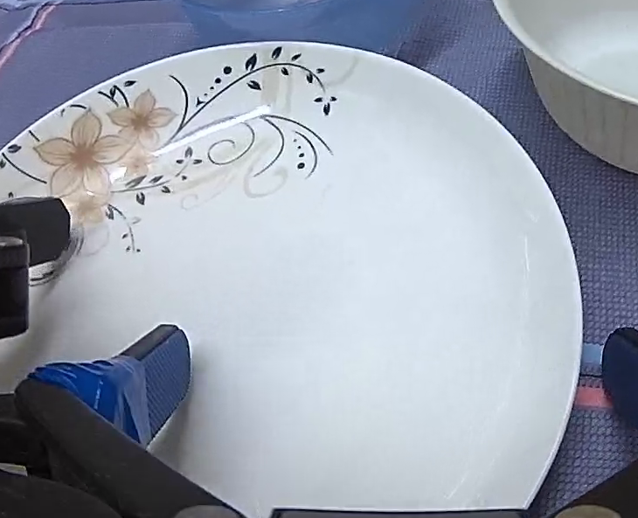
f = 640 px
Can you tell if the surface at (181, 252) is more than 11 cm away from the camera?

yep

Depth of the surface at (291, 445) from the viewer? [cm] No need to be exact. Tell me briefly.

15 cm, roughly.

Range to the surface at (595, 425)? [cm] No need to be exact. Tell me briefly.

About 14 cm from the camera.

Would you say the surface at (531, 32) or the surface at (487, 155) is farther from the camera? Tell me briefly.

I'd go with the surface at (531, 32).

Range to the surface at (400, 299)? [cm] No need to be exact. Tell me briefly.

It's roughly 17 cm from the lens.

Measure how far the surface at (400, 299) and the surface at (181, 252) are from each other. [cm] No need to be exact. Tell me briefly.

It comes to 7 cm.

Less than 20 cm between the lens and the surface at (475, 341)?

yep

